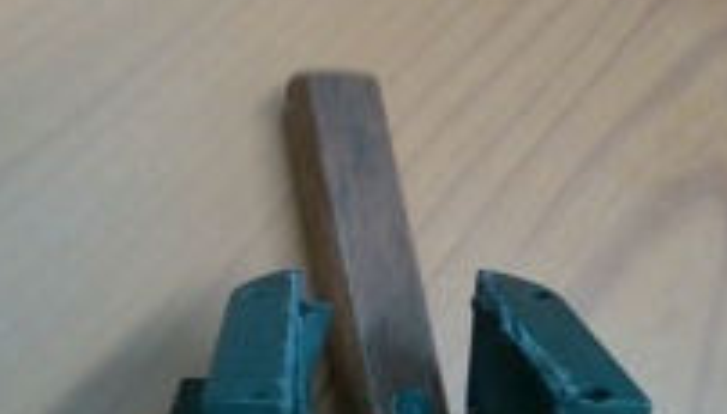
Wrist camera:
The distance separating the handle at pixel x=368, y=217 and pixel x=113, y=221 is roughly 4 centimetres.
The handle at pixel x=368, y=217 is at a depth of 10 centimetres.
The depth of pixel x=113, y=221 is 12 centimetres.
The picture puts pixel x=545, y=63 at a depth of 17 centimetres.
